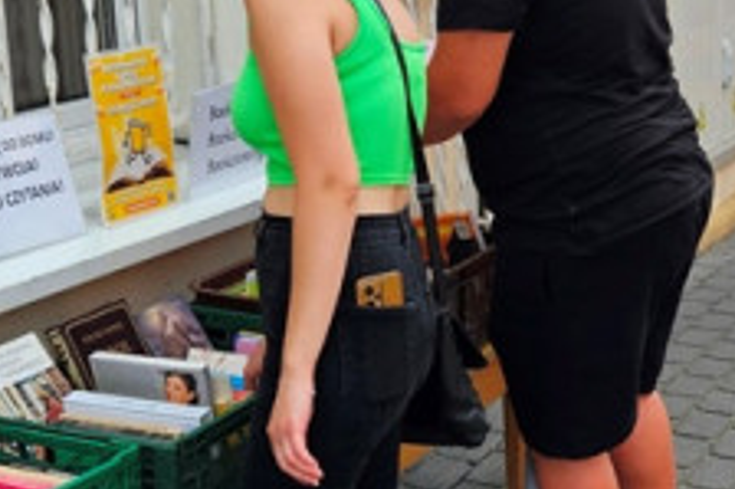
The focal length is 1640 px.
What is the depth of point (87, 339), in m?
3.41
